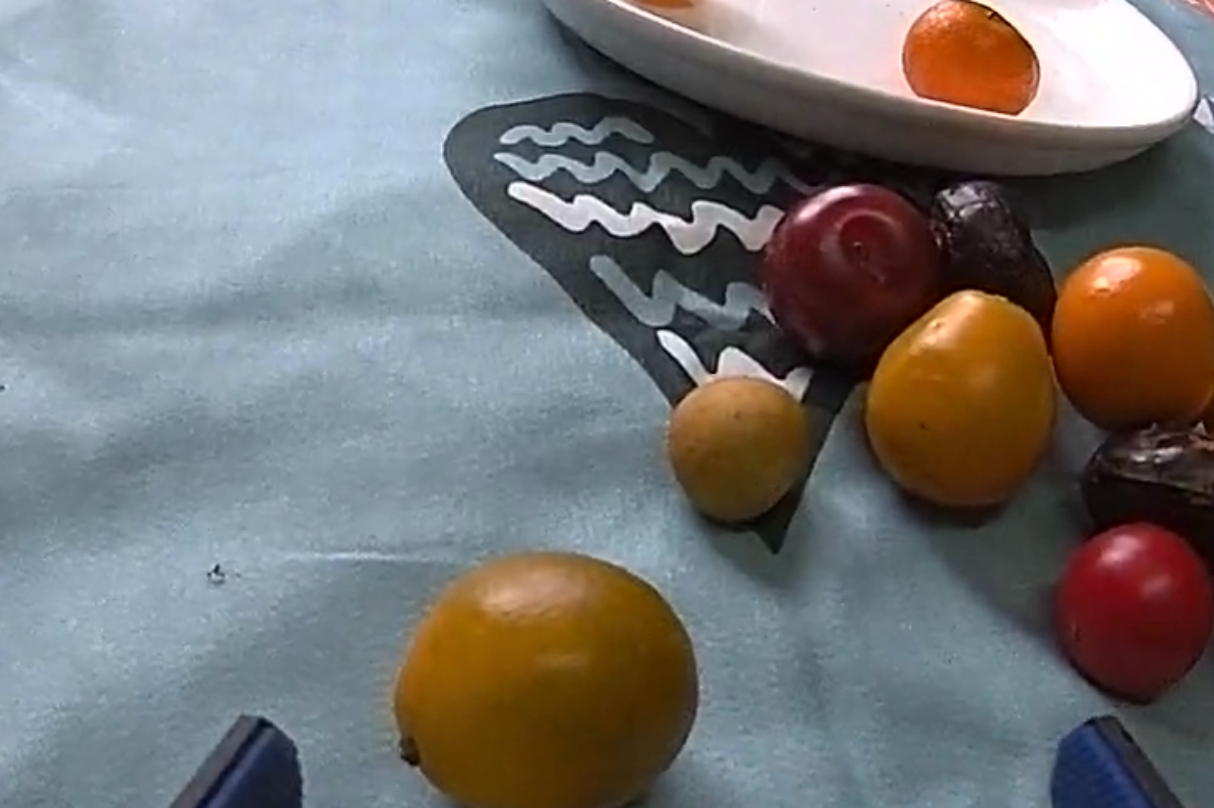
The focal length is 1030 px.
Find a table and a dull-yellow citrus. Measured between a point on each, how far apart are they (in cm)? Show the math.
Table: at (9, 321), depth ≈ 18.1 cm
Dull-yellow citrus: at (549, 687), depth ≈ 12.6 cm
Offset in the image plane ≈ 13.6 cm
Depth offset = 18.1 − 12.6 = 5.5 cm
Straight-line distance = √(offset in the image plane² + depth offset²) = √(13.6² + 5.5²) = 14.7 cm
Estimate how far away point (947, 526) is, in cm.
19.7
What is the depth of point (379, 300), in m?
0.205
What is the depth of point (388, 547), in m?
0.167
